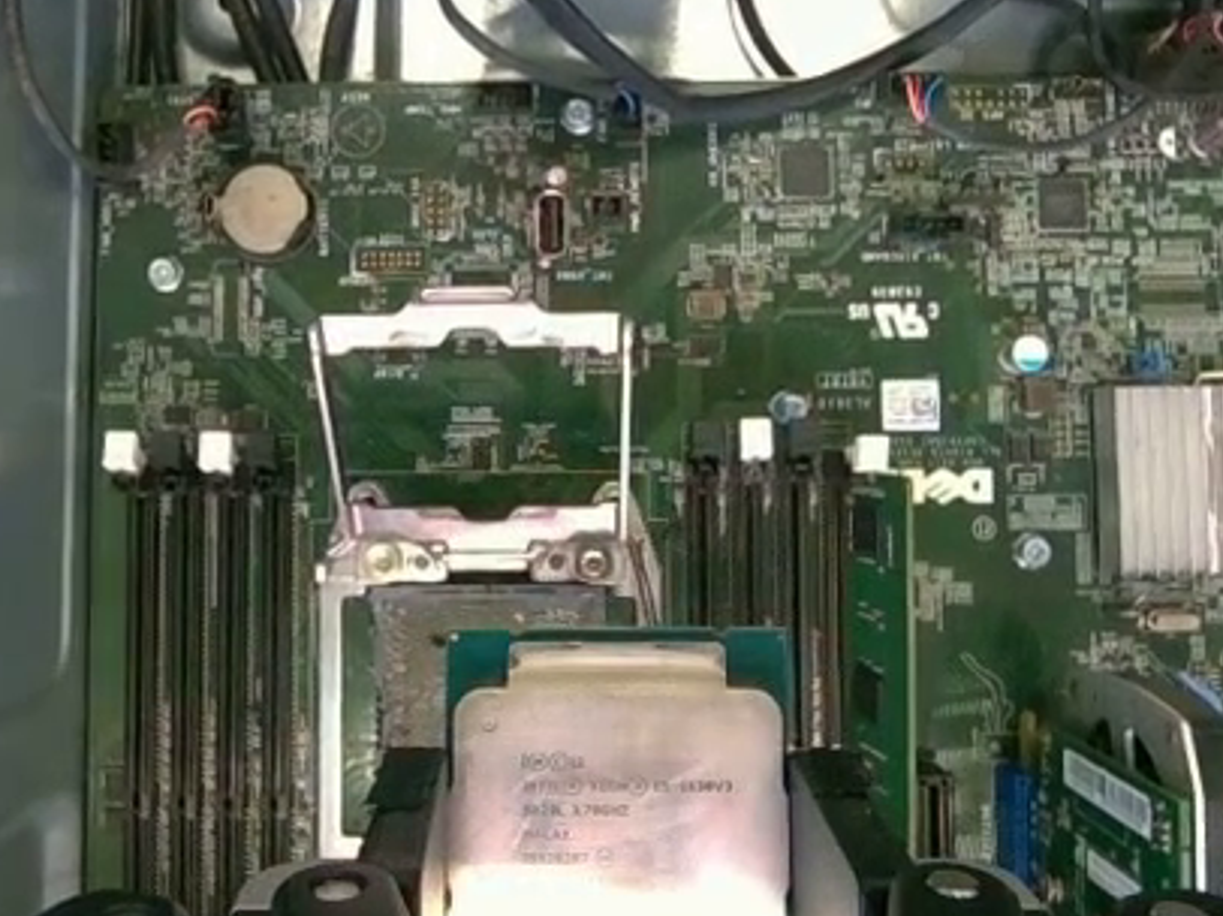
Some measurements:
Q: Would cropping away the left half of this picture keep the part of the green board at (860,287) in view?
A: yes
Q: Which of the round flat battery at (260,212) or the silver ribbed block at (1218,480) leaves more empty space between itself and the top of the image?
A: the silver ribbed block
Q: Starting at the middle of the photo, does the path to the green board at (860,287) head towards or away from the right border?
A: towards
